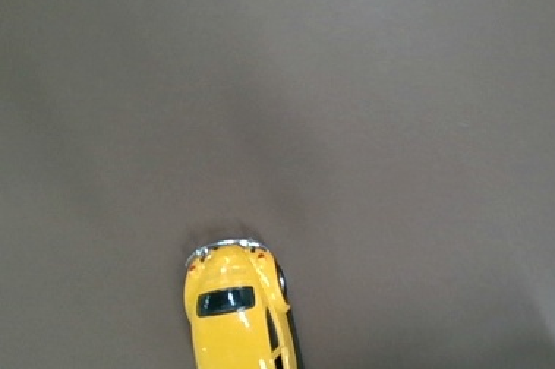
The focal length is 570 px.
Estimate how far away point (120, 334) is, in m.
0.274
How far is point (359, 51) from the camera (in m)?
0.256
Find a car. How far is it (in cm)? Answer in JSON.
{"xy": [237, 311], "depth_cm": 23.7}
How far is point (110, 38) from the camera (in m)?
0.259
